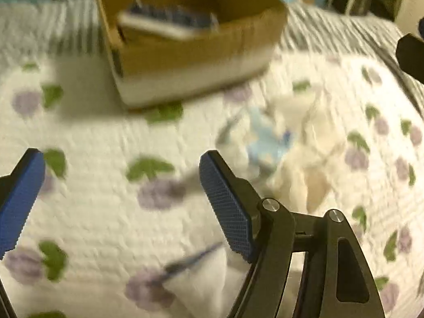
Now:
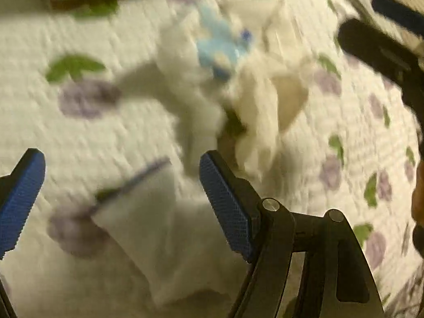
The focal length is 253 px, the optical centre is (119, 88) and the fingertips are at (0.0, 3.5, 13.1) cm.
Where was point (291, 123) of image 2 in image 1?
[320, 203]
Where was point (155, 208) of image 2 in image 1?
[210, 277]
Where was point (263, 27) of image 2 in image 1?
[302, 121]
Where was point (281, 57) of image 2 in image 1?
[316, 148]
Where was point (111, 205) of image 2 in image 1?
[177, 274]
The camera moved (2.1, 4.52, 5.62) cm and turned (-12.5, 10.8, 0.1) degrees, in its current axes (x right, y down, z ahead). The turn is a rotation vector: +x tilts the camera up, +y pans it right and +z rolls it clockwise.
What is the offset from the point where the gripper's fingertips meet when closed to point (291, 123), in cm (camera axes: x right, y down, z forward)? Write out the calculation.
In image 1: (320, 203)
Lens distortion: too large to triangulate
Depth by eye ~ 16.6 cm
Right of the camera ~ 13.7 cm
Down from the camera ~ 2.8 cm
From the fingertips = (right, down, depth) - fingertips = (13.7, 2.8, 16.6) - (0.0, 3.5, 13.1) = (13.7, -0.7, 3.5) cm
Would the fingertips close on that exact spot? no
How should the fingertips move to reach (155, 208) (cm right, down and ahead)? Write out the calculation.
In image 1: (210, 277)
Lens distortion: too large to triangulate
Depth by eye ~ 15.7 cm
Right of the camera ~ 2.4 cm
Down from the camera ~ 8.2 cm
From the fingertips = (right, down, depth) - fingertips = (2.4, 8.2, 15.7) - (0.0, 3.5, 13.1) = (2.4, 4.7, 2.6) cm
Would the fingertips close on that exact spot? no
